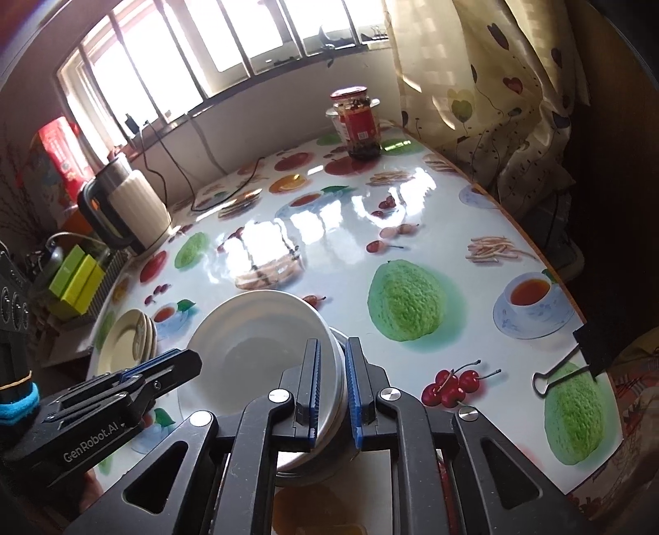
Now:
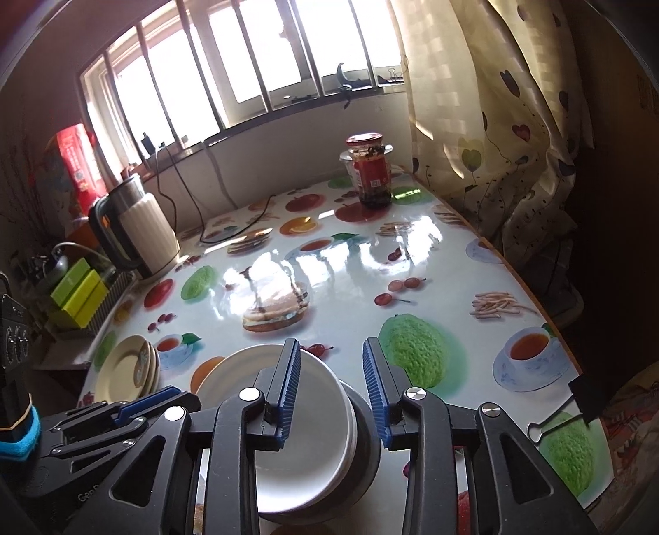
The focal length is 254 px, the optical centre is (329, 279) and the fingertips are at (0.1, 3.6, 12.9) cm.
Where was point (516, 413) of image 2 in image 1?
[519, 363]
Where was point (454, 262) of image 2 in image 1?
[448, 208]
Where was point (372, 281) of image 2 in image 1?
[364, 229]
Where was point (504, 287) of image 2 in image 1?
[500, 231]
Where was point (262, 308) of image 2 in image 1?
[254, 266]
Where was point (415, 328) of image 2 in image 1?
[410, 273]
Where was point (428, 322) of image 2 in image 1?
[422, 267]
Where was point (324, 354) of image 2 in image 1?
[317, 304]
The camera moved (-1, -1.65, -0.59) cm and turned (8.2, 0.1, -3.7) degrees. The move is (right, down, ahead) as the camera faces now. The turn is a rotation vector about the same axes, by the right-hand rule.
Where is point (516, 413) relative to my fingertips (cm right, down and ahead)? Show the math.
Same point in image 1: (519, 363)
Lens distortion: too large to triangulate
Depth ≈ 15.0 cm
Right of the camera ≈ 16.2 cm
Down from the camera ≈ 11.6 cm
Offset = (right, down, depth) - fingertips = (16.2, 11.6, 15.0) - (0.1, 3.6, 12.9) = (16.1, 8.0, 2.1) cm
Between the fingers? no
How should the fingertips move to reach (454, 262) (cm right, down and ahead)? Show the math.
Same point in image 1: (448, 208)
Lens distortion: too large to triangulate
Depth ≈ 30.2 cm
Right of the camera ≈ 16.5 cm
Down from the camera ≈ -2.2 cm
Offset = (right, down, depth) - fingertips = (16.5, -2.2, 30.2) - (0.1, 3.6, 12.9) = (16.4, -5.8, 17.3) cm
Between the fingers? no
